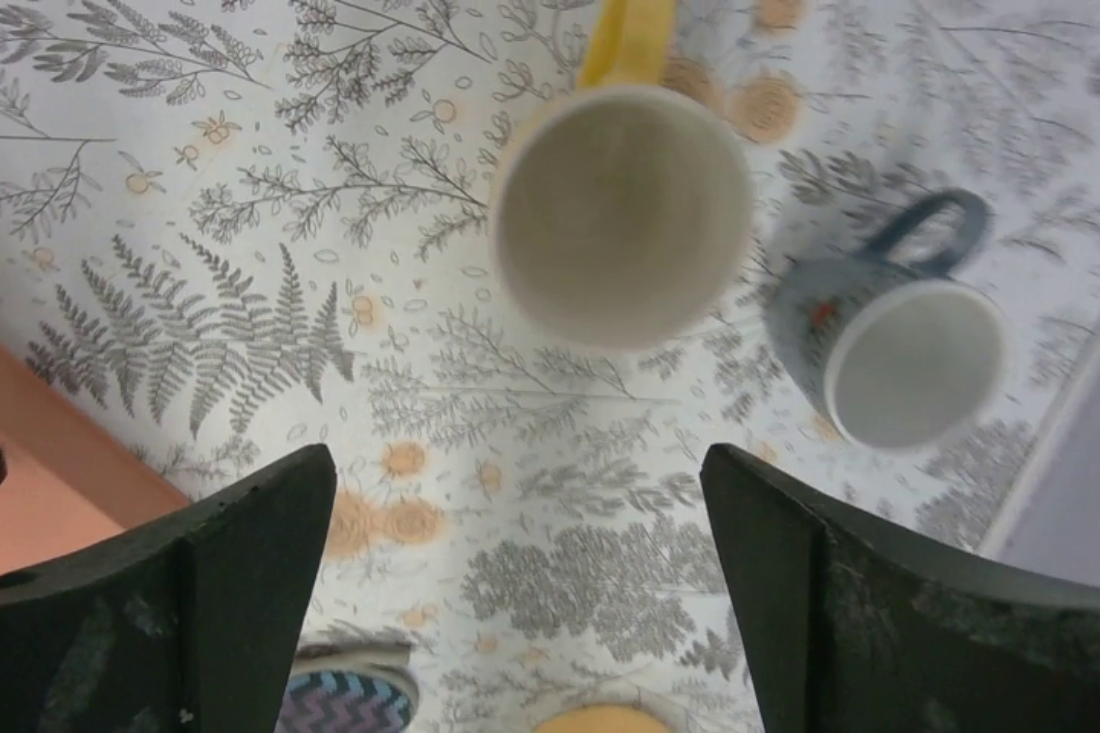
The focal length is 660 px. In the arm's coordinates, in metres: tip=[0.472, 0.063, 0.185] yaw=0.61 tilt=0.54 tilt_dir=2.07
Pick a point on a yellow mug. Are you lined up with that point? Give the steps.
Yellow mug: pixel (622, 214)
Spot straight below the gripper: (496, 292)
Offset right in the picture ≈ 0.057 m
Offset up in the picture ≈ 0.036 m
Picture right, in the arm's axes = (cos(yaw), sin(yaw)) = (cos(0.61), sin(0.61)) = (0.820, 0.573)
Picture up, in the arm's axes = (-sin(yaw), cos(yaw)) = (-0.573, 0.820)
Move = offset right · picture right + offset up · picture up = 0.057 · (0.820, 0.573) + 0.036 · (-0.573, 0.820) = (0.026, 0.062) m
Goal = tip + move = (0.472, 0.063) + (0.026, 0.062) = (0.498, 0.125) m
Distance to move = √(0.026² + 0.062²) = 0.067 m
Lined up (within 0.02 m)? 0.067 ≥ 0.02, so no
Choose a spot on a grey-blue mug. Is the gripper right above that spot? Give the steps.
Grey-blue mug: pixel (906, 344)
Spot straight below the gripper: (496, 292)
Offset right in the picture ≈ 0.174 m
Offset up in the picture ≈ -0.016 m
Picture right, in the arm's axes = (cos(yaw), sin(yaw)) = (cos(0.61), sin(0.61)) = (0.820, 0.573)
Picture up, in the arm's axes = (-sin(yaw), cos(yaw)) = (-0.573, 0.820)
Move = offset right · picture right + offset up · picture up = 0.174 · (0.820, 0.573) + (-0.016) · (-0.573, 0.820) = (0.152, 0.087) m
Goal = tip + move = (0.472, 0.063) + (0.152, 0.087) = (0.624, 0.150) m
Distance to move = √(0.152² + 0.087²) = 0.175 m
Lined up (within 0.02 m)? 0.175 ≥ 0.02, so no
